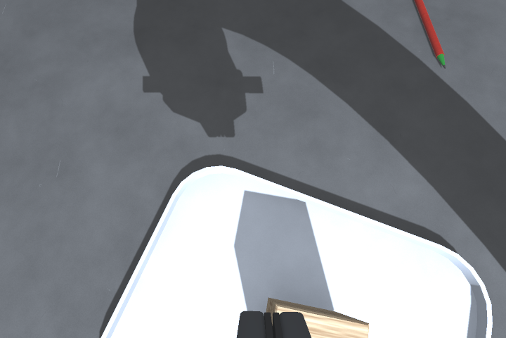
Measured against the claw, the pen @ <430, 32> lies right.
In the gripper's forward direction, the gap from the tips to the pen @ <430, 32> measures 23.8 centimetres.
